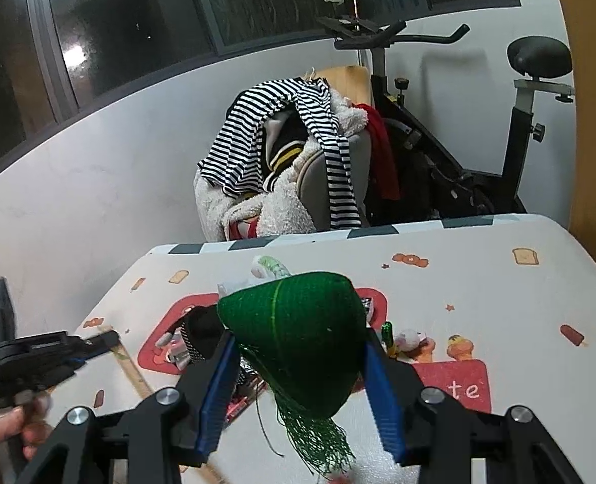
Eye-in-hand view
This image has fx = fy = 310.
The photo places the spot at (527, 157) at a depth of 35.4 in.
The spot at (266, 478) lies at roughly 9.2 in from the camera.
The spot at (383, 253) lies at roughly 20.1 in from the camera.
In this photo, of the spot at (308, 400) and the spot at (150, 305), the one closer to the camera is the spot at (308, 400).
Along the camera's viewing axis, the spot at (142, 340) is 18.8 in out.
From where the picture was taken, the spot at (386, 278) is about 17.8 in away.
